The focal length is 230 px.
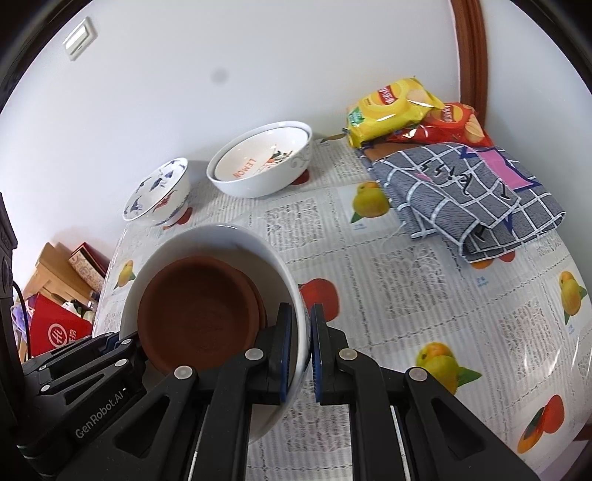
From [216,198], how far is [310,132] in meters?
0.222

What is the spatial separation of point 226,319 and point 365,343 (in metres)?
0.147

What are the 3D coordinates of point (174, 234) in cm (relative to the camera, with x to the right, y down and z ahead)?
(-24.7, -3.6, 39.8)

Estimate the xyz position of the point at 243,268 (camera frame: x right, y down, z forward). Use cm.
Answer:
(-3.4, 1.0, 13.4)

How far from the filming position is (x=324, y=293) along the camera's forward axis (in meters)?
0.251

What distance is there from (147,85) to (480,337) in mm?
681

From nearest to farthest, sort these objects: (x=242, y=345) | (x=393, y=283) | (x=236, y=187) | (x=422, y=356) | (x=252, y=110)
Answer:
(x=242, y=345) → (x=422, y=356) → (x=393, y=283) → (x=236, y=187) → (x=252, y=110)

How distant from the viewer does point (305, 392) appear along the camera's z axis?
0.194m

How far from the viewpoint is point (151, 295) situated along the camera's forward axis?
111mm

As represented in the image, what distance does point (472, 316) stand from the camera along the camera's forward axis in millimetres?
184

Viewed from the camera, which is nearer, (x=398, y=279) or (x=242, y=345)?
(x=242, y=345)

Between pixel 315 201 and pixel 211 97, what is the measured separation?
0.317m

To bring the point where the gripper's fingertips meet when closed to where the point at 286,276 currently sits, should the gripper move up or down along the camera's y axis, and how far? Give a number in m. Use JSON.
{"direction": "up", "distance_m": 0.026}

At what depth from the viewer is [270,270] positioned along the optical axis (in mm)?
124

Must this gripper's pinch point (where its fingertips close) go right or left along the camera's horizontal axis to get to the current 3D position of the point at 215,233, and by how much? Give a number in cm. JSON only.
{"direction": "left", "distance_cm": 5.1}

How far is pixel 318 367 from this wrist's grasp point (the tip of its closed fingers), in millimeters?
55

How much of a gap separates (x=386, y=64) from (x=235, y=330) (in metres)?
0.537

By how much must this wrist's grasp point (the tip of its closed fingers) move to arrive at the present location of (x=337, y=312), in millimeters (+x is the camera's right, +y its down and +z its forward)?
(38, 27, 105)

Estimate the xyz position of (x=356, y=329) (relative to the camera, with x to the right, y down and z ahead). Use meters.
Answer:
(0.057, 0.079, 0.218)

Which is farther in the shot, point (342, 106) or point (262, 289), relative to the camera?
point (342, 106)

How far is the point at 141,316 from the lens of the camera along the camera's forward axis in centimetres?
10.4

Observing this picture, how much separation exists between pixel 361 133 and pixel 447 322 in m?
0.319

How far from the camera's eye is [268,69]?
337 millimetres

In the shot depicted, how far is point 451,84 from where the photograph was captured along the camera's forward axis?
35.3 centimetres

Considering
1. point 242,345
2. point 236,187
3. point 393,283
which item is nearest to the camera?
point 242,345

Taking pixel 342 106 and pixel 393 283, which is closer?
pixel 393 283

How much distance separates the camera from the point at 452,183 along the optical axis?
24.9cm
